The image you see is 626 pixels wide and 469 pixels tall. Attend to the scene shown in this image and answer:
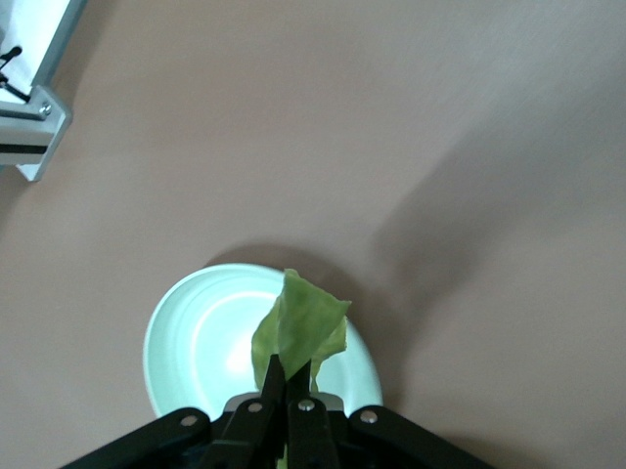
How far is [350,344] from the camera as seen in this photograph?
0.261m

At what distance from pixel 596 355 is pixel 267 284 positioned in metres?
0.217

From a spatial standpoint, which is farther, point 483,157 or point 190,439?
point 483,157

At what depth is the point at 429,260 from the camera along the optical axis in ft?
0.839

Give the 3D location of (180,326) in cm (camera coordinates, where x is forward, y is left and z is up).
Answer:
(30.7, 11.0, -7.4)

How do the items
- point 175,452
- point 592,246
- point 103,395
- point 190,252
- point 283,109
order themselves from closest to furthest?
point 175,452, point 592,246, point 283,109, point 190,252, point 103,395

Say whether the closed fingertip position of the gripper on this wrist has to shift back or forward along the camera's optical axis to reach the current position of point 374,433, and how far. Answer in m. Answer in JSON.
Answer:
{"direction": "back", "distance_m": 0.062}

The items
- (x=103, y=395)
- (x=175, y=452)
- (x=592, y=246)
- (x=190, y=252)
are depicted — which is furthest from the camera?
(x=103, y=395)

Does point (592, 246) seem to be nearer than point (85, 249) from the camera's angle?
Yes

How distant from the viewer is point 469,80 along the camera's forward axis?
0.227 m

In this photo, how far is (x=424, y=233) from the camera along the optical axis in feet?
0.832

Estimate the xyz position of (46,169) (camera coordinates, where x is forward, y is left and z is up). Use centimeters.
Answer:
(35.1, 25.2, 6.2)

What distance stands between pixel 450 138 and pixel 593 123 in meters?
0.076

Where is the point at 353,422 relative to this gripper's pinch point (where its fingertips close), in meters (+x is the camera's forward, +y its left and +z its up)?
(-0.056, -0.022, 0.006)

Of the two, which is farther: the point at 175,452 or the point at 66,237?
the point at 66,237

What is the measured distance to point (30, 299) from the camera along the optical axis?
0.393 metres

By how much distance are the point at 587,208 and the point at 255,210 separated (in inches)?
8.53

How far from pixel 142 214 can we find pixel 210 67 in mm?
137

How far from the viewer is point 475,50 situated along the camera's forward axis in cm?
22.3

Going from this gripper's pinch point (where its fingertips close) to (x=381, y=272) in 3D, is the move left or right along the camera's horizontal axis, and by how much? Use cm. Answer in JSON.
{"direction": "right", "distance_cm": 5.8}

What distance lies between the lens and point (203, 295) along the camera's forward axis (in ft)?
0.972

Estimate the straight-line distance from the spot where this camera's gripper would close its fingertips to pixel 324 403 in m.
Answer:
0.038

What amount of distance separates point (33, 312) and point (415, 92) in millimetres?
428

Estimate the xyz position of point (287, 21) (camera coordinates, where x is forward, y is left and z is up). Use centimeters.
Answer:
(25.5, 1.9, 14.6)

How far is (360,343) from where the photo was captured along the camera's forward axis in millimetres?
258

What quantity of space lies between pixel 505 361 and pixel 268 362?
6.93 inches

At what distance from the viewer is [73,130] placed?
1.090 ft
